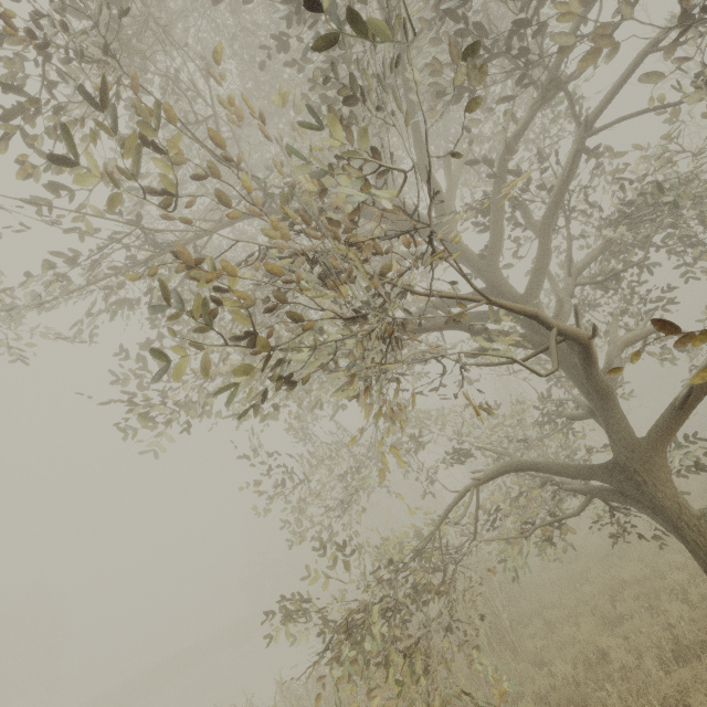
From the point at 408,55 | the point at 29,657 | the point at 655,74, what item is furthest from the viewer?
the point at 29,657

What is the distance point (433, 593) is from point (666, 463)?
401 cm

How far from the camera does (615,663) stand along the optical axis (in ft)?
21.5

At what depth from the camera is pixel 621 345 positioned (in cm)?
599

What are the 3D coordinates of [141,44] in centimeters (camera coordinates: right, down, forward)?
(-282, -412, 472)

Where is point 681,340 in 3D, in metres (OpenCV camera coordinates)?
(2.07, -0.08, 2.23)

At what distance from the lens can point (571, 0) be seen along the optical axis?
3.53 m

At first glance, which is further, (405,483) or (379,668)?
(405,483)

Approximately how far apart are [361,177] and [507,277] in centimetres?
547

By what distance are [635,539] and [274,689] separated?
1840 centimetres

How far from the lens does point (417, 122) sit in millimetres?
6043

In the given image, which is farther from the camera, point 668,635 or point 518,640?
point 518,640

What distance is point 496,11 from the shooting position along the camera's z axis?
8570mm

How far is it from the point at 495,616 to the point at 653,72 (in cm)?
1276

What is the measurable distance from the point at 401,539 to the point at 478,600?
493cm

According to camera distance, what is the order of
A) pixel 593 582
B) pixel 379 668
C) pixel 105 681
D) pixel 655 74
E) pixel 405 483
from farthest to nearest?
pixel 105 681
pixel 405 483
pixel 593 582
pixel 379 668
pixel 655 74

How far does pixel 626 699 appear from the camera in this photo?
5.59m

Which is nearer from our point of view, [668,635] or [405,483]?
[668,635]
